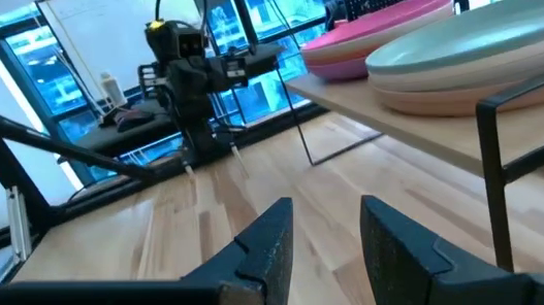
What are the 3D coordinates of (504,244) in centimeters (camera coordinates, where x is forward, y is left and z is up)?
(17.0, -12.4, -4.9)

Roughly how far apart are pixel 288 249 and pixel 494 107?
124mm

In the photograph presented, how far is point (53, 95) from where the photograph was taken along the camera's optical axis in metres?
3.198

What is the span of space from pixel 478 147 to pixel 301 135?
534 mm

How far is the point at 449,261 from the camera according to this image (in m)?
0.062

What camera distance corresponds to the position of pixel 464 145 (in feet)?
0.599

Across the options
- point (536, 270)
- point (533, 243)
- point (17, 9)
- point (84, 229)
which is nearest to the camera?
point (536, 270)

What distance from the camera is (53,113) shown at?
3.253 meters

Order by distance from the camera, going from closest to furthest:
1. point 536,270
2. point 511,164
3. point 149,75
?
1. point 511,164
2. point 536,270
3. point 149,75

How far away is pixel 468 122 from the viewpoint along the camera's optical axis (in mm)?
204

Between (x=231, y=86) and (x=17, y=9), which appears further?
(x=17, y=9)

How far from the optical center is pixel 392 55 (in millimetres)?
322

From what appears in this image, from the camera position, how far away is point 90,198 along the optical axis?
0.756 metres

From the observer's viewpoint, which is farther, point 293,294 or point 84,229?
point 84,229

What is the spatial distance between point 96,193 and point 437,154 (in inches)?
29.95

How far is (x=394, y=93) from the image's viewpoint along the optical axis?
9.32 inches

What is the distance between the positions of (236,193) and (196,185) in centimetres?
12.5

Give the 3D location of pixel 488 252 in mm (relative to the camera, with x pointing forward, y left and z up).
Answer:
(284, -194, -90)

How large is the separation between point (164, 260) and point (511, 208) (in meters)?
0.423

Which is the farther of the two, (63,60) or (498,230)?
(63,60)

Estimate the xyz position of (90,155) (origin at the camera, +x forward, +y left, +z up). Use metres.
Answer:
(0.717, 0.374, -0.005)

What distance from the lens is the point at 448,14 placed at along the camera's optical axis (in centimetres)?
34.7

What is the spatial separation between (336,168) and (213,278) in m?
0.483
